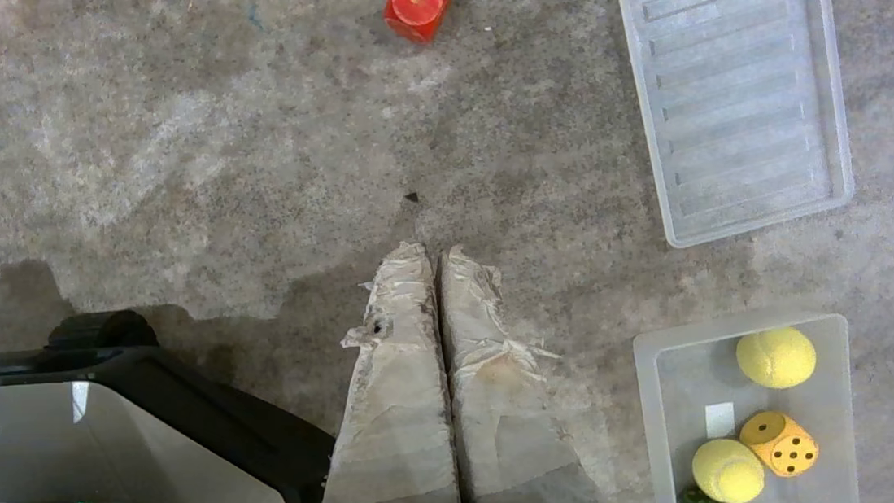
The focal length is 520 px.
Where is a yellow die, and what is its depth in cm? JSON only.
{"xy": [774, 436], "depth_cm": 53.2}
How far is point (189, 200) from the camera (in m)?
0.568
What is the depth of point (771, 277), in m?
0.544
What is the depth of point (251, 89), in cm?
54.0
